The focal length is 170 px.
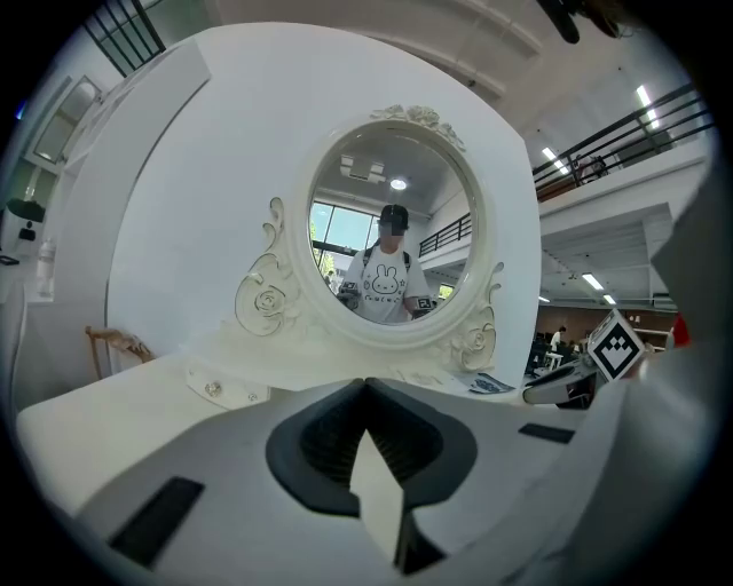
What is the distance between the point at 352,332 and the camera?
34.7 cm

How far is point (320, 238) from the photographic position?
0.380 m

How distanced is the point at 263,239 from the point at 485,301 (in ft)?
1.810

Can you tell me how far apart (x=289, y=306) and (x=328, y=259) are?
0.134 meters

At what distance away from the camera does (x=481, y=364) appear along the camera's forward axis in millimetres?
394

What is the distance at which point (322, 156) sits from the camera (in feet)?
1.118

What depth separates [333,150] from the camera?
35.6 centimetres

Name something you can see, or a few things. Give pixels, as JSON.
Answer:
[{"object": "glinting knob", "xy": [212, 390]}]

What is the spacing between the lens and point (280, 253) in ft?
1.104

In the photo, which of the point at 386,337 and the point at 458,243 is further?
the point at 458,243

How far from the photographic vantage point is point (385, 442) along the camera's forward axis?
8.1cm

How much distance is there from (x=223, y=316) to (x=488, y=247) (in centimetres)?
66.5

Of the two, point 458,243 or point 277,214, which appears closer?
point 277,214

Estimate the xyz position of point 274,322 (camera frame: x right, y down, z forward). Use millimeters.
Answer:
(-186, 68, 333)

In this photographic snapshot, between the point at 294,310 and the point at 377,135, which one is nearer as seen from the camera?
the point at 294,310

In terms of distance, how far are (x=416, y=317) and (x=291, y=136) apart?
56.9cm

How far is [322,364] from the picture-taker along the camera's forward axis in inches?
13.24

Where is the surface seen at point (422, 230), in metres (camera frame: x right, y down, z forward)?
(0.153, -0.157, 0.432)
